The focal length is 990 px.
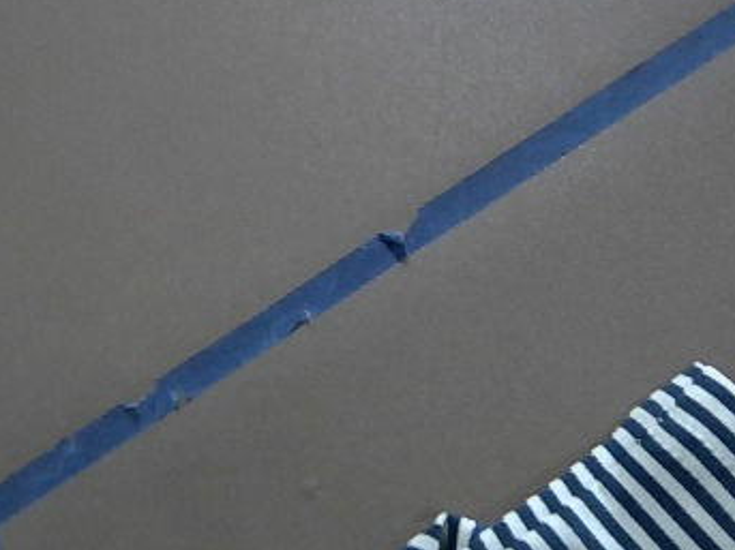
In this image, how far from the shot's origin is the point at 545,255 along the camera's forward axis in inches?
9.48

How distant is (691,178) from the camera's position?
0.239m

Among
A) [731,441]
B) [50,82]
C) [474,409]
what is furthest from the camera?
[50,82]

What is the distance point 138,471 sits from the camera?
246mm

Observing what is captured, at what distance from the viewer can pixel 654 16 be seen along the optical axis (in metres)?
0.259

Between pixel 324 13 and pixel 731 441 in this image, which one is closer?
pixel 731 441

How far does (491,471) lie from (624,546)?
0.034 meters

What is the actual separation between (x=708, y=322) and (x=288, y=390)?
0.101 meters

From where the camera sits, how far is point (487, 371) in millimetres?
233

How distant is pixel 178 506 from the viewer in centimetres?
24.0

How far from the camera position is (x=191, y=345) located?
0.256 m

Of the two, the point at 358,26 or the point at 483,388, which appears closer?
the point at 483,388

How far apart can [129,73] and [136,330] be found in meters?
0.083

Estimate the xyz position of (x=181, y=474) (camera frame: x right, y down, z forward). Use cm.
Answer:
(-4.6, 4.9, 24.3)

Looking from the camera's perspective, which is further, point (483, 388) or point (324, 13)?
point (324, 13)

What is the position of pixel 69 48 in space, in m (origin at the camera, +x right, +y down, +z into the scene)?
(-0.092, -0.070, 0.306)

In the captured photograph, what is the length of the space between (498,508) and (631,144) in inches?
3.78

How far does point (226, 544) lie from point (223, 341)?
51 millimetres

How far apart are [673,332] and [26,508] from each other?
0.538ft

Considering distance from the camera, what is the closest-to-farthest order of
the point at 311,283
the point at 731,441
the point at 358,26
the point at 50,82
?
1. the point at 731,441
2. the point at 311,283
3. the point at 358,26
4. the point at 50,82

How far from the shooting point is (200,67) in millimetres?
290

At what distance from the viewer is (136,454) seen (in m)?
0.248

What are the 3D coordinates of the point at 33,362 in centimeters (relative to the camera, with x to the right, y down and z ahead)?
(-8.9, 2.4, 26.6)
